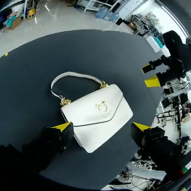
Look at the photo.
Question: Which is closer to where the photo was taken from, the surface at [69, 105] or the surface at [153, 98]?
Options: the surface at [153, 98] | the surface at [69, 105]
Answer: the surface at [69, 105]

Question: What's the length of the vector from the bag at [95, 115] to the surface at [69, 105]?
Options: 5 inches | 3 inches
Answer: 3 inches

Question: distance camera the bag at [95, 115]
Options: 6 inches | 4 inches | 9 inches
Answer: 9 inches

Question: Please verify whether the lens is less than 13 inches from the surface at [69, 104].
Options: No | Yes
Answer: Yes

